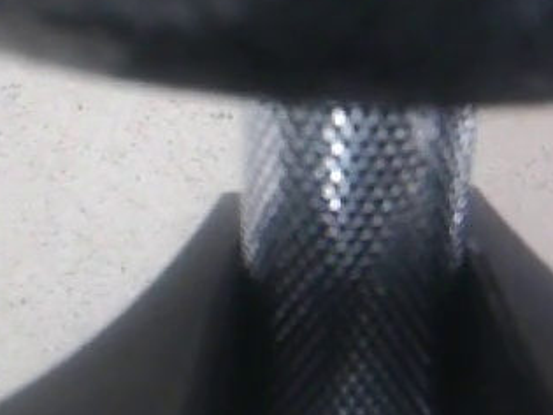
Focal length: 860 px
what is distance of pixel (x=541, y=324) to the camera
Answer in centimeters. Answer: Somewhere near 8 centimeters.
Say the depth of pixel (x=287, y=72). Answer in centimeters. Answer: The camera is 9 centimeters from pixel (x=287, y=72).
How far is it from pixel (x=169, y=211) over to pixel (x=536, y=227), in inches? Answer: Just about 3 inches.
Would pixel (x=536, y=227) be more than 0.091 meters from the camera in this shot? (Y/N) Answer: Y
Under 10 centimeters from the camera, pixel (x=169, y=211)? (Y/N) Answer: N
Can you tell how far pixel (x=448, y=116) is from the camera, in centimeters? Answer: Its depth is about 9 centimeters.
